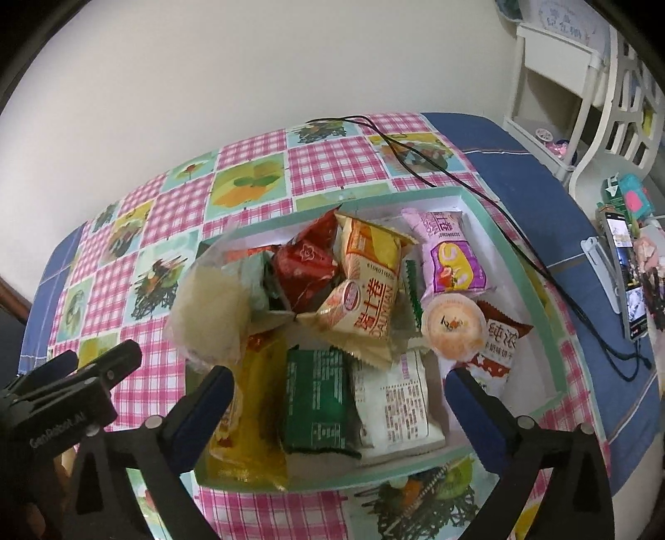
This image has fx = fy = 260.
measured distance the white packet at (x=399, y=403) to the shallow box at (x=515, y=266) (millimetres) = 160
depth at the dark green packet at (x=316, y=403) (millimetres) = 157
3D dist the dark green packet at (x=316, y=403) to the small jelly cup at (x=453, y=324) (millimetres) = 106
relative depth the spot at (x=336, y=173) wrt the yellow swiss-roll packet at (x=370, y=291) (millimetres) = 153
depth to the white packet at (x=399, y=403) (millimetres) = 157
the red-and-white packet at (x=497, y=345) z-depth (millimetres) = 160
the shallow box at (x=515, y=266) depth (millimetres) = 191
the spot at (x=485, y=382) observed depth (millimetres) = 148
